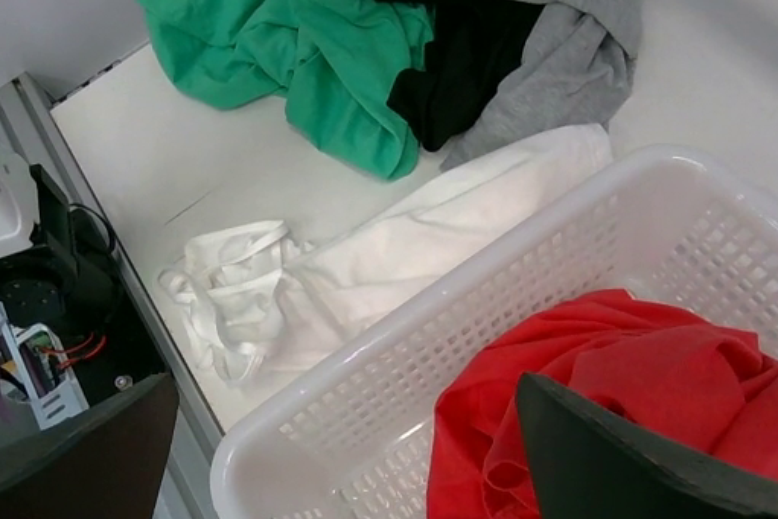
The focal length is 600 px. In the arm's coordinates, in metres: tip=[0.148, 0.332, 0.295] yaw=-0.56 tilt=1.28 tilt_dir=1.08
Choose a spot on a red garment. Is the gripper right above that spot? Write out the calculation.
Red garment: pixel (687, 378)
Spot straight below the gripper: (429, 499)
Error right in the picture ≈ 0.125 m
Error up in the picture ≈ 0.035 m
Picture right, in the arm's axes = (cos(yaw), sin(yaw)) = (cos(-0.56), sin(-0.56)) = (0.847, -0.531)
Picture up, in the arm's axes = (-sin(yaw), cos(yaw)) = (0.531, 0.847)
Move = error right × picture right + error up × picture up = 0.125 × (0.847, -0.531) + 0.035 × (0.531, 0.847) = (0.124, -0.037) m
New position = tip + move = (0.148, 0.332) + (0.124, -0.037) = (0.272, 0.295) m
Distance to move = √(0.124² + (-0.037)²) = 0.129 m
Lined up (within 0.02 m)? 0.129 ≥ 0.02, so no
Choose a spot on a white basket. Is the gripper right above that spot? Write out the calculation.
White basket: pixel (318, 477)
Spot straight below the gripper: (429, 499)
Error right in the picture ≈ -0.073 m
Error up in the picture ≈ 0.015 m
Picture right, in the arm's axes = (cos(yaw), sin(yaw)) = (cos(-0.56), sin(-0.56)) = (0.847, -0.531)
Picture up, in the arm's axes = (-sin(yaw), cos(yaw)) = (0.531, 0.847)
Move = error right × picture right + error up × picture up = -0.073 × (0.847, -0.531) + 0.015 × (0.531, 0.847) = (-0.054, 0.051) m
New position = tip + move = (0.148, 0.332) + (-0.054, 0.051) = (0.094, 0.383) m
Distance to move = √((-0.054)² + 0.051²) = 0.074 m
Lined up (within 0.02 m)? 0.074 ≥ 0.02, so no
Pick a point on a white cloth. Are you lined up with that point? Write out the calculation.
White cloth: pixel (328, 291)
Spot straight below the gripper: (429, 499)
Error right in the picture ≈ -0.072 m
Error up in the picture ≈ 0.160 m
Picture right, in the arm's axes = (cos(yaw), sin(yaw)) = (cos(-0.56), sin(-0.56)) = (0.847, -0.531)
Picture up, in the arm's axes = (-sin(yaw), cos(yaw)) = (0.531, 0.847)
Move = error right × picture right + error up × picture up = -0.072 × (0.847, -0.531) + 0.160 × (0.531, 0.847) = (0.024, 0.174) m
New position = tip + move = (0.148, 0.332) + (0.024, 0.174) = (0.172, 0.506) m
Distance to move = √(0.024² + 0.174²) = 0.176 m
Lined up (within 0.02 m)? 0.176 ≥ 0.02, so no
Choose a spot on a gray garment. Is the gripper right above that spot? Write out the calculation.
Gray garment: pixel (571, 78)
Spot straight below the gripper: (429, 499)
Error right in the picture ≈ 0.124 m
Error up in the picture ≈ 0.299 m
Picture right, in the arm's axes = (cos(yaw), sin(yaw)) = (cos(-0.56), sin(-0.56)) = (0.847, -0.531)
Picture up, in the arm's axes = (-sin(yaw), cos(yaw)) = (0.531, 0.847)
Move = error right × picture right + error up × picture up = 0.124 × (0.847, -0.531) + 0.299 × (0.531, 0.847) = (0.264, 0.187) m
New position = tip + move = (0.148, 0.332) + (0.264, 0.187) = (0.412, 0.519) m
Distance to move = √(0.264² + 0.187²) = 0.324 m
Lined up (within 0.02 m)? 0.324 ≥ 0.02, so no
